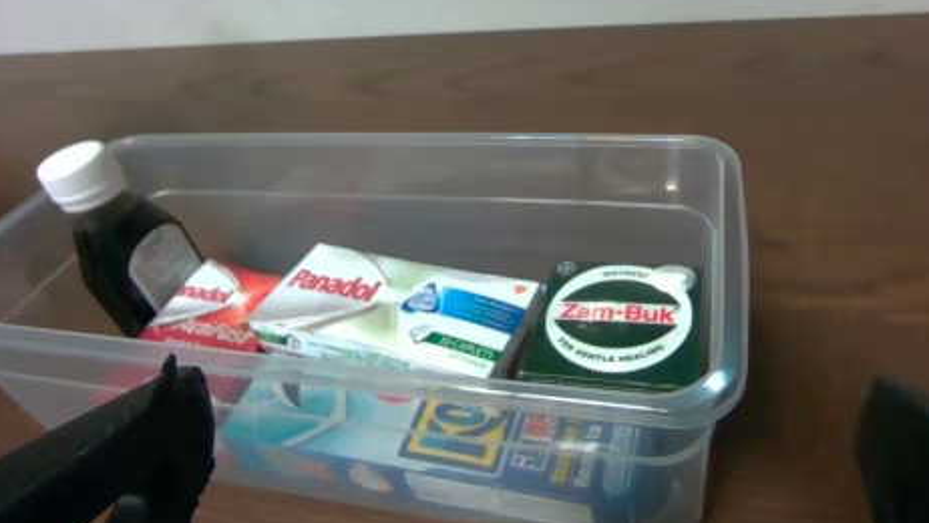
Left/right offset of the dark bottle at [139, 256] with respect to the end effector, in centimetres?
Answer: 19.2 centimetres left, approximately.
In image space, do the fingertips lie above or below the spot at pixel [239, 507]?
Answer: The fingertips appear above the spot at pixel [239, 507] in the photo.
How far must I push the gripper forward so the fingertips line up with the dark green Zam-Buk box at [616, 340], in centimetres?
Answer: About 12.3 centimetres, forward only.
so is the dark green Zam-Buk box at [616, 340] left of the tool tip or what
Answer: No.
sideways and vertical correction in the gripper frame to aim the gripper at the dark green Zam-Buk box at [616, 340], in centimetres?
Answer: You'd move 3.0 centimetres right and 8.0 centimetres down.
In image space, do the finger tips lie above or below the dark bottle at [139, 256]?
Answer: In the photo, the finger tips are below the dark bottle at [139, 256].
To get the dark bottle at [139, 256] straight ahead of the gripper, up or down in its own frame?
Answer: Go down.
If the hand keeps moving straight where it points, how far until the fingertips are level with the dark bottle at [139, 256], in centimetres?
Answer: Around 19.9 centimetres forward.
